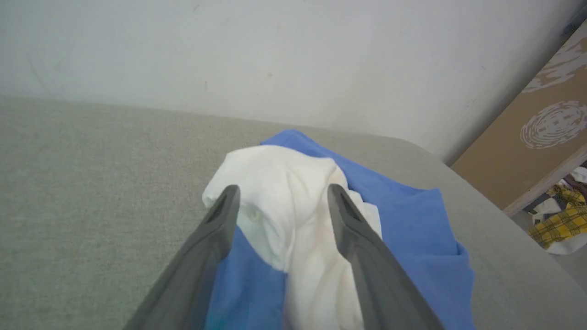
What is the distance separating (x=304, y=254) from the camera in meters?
0.116

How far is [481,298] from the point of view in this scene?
21.5 cm

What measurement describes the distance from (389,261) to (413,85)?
2.301ft

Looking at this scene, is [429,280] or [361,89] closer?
[429,280]

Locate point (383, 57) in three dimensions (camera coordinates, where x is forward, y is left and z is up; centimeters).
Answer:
(54.4, -22.6, 25.4)

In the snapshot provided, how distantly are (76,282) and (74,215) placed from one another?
49 millimetres

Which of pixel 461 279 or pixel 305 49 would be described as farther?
pixel 305 49

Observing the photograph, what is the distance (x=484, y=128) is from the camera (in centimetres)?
93.4

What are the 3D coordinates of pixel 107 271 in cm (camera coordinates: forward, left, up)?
(12.8, 10.8, -6.5)

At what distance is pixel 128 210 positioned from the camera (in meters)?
0.161

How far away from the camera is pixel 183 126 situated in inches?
10.98

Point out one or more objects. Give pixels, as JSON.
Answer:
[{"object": "brown swirl-patterned panel", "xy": [550, 133]}]

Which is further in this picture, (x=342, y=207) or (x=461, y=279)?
(x=461, y=279)

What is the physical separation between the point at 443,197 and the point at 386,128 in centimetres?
40.9

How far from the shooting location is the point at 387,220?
0.242m

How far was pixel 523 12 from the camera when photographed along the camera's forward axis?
57.6cm

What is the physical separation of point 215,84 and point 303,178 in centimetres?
40.1

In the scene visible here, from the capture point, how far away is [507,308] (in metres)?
0.216
